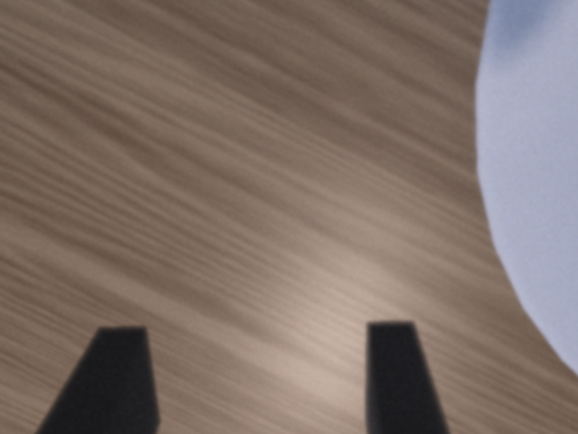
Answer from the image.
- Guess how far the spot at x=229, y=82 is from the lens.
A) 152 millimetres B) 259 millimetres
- A
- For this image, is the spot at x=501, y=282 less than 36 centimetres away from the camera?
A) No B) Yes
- B
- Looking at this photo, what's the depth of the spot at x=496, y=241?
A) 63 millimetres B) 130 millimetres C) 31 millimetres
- B
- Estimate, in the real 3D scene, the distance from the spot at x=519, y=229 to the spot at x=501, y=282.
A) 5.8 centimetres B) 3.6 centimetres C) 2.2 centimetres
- B
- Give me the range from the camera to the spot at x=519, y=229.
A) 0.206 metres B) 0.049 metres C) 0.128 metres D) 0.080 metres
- C
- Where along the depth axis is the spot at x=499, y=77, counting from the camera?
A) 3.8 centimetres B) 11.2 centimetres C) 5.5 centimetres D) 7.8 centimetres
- B
